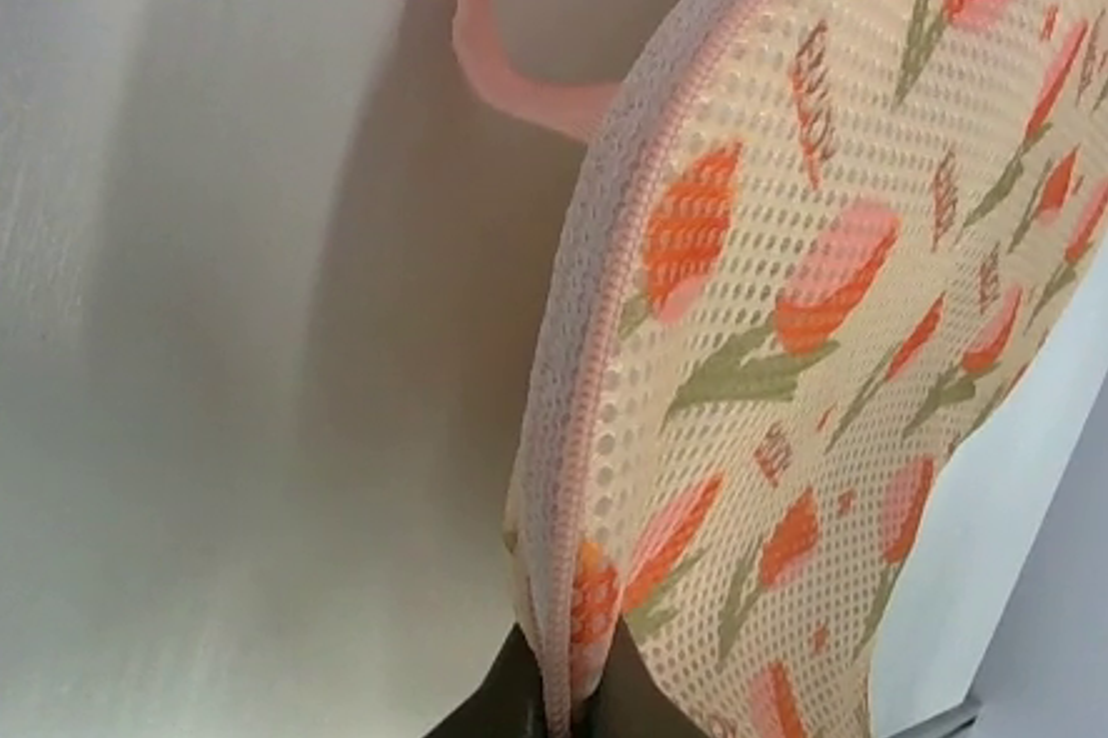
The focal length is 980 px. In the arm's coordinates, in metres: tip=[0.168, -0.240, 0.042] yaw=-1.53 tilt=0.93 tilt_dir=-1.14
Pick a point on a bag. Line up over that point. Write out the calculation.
Bag: at (859, 163)
Where the gripper would land: (407, 547)
Gap right in the picture ~ 0.045 m
Gap up in the picture ~ 0.063 m
Picture right, in the arm's axes = (cos(yaw), sin(yaw)) = (cos(-1.53), sin(-1.53)) = (0.041, -0.999)
Picture up, in the arm's axes = (-sin(yaw), cos(yaw)) = (0.999, 0.041)
Move = gap right * picture right + gap up * picture up = 0.045 * (0.041, -0.999) + 0.063 * (0.999, 0.041) = (0.065, -0.042) m
Target = tip + move = (0.168, -0.240) + (0.065, -0.042) = (0.233, -0.282) m
Length of the move = sqrt(0.065**2 + (-0.042)**2) = 0.077 m
Lined up already (within 0.02 m)? 0.077 >= 0.02, so no
